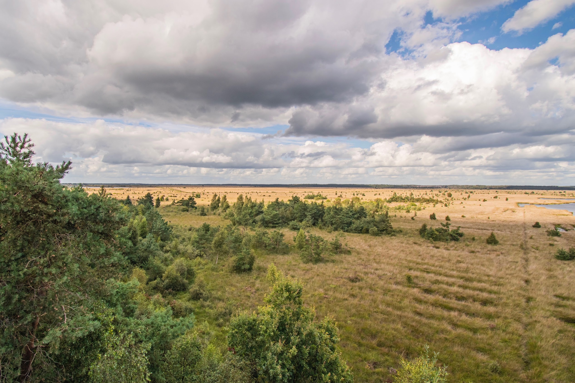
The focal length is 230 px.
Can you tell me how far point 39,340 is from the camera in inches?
340

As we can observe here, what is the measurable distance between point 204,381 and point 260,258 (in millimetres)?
31676

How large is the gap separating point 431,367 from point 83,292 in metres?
13.6

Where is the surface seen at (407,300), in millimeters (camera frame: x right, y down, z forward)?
(13019, 11789, 25406)

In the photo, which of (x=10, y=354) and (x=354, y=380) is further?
(x=354, y=380)

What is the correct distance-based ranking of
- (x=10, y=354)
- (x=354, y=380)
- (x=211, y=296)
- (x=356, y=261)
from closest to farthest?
1. (x=10, y=354)
2. (x=354, y=380)
3. (x=211, y=296)
4. (x=356, y=261)

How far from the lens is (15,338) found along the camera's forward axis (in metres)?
7.69

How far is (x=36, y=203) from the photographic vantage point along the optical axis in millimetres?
7781

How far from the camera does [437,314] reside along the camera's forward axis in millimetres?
22328

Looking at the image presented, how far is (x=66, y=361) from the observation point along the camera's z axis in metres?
9.29

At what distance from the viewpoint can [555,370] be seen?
1490 cm

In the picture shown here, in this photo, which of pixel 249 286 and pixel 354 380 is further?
pixel 249 286

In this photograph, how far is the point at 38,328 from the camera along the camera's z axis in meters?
8.18

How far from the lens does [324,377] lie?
9.88 meters

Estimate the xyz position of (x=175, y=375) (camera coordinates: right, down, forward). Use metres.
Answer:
(-4.89, 8.02, 10.24)

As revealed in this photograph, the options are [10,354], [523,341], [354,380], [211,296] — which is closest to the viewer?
[10,354]

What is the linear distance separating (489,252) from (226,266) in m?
45.5

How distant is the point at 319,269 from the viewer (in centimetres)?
3525

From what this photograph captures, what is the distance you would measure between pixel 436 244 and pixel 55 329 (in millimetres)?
56354

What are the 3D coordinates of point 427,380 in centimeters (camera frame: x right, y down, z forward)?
(490, 663, 822)

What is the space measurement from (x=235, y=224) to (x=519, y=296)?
55.7 meters

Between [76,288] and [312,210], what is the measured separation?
64.8 metres

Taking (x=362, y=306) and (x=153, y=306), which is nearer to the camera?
(x=153, y=306)
